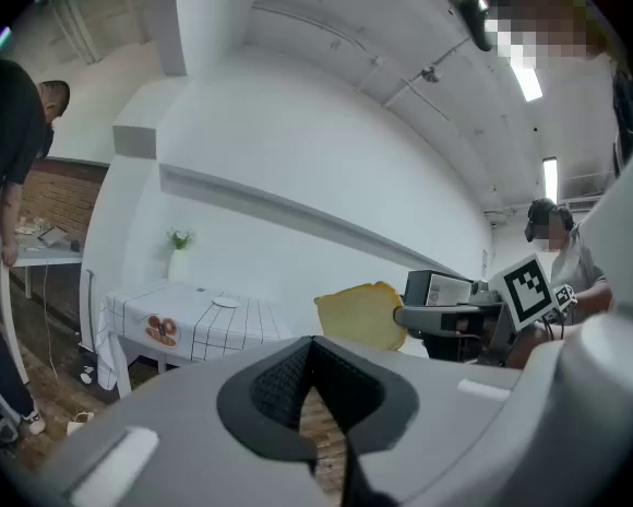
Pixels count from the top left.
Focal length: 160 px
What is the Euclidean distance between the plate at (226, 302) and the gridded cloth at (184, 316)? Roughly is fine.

approximately 33 centimetres

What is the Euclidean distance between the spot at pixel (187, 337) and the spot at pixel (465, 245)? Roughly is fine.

approximately 337 centimetres

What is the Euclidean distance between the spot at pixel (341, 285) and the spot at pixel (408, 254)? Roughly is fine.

approximately 95 centimetres

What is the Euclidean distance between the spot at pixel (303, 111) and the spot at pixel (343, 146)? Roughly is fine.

approximately 45 centimetres

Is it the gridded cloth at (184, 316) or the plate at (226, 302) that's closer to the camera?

the gridded cloth

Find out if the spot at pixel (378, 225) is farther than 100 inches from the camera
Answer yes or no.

no

